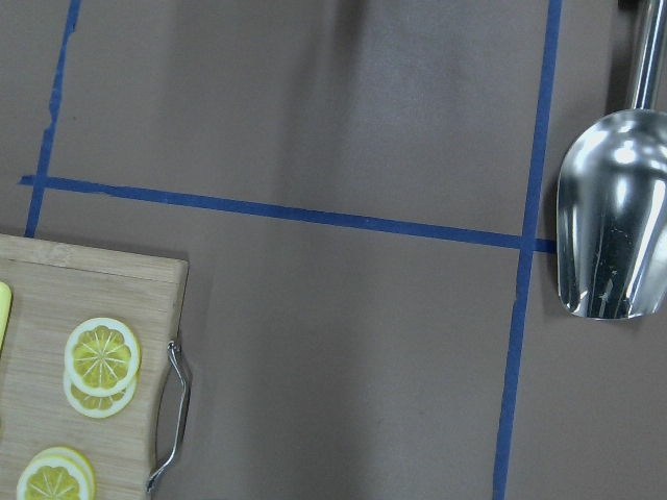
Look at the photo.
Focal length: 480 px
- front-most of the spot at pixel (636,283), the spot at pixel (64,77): The spot at pixel (636,283)
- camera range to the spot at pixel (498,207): 0.376m
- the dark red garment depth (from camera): Not in the image
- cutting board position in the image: (125,286)
